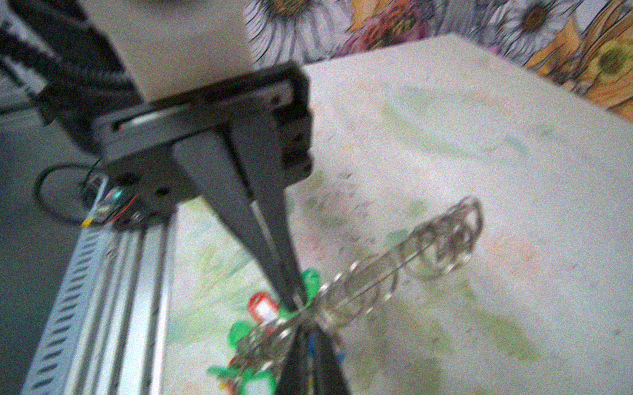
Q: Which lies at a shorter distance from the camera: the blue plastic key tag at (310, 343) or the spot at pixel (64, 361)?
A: the blue plastic key tag at (310, 343)
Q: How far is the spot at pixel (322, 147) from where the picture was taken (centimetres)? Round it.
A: 37 centimeters
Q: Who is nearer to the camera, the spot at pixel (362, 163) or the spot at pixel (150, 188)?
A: the spot at pixel (150, 188)
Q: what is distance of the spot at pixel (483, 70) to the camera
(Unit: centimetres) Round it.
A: 48 centimeters
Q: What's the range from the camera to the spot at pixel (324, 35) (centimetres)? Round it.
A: 57 centimeters
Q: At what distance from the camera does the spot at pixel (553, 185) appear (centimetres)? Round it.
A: 29 centimeters
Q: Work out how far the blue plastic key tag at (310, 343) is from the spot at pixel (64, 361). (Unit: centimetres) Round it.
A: 30 centimeters
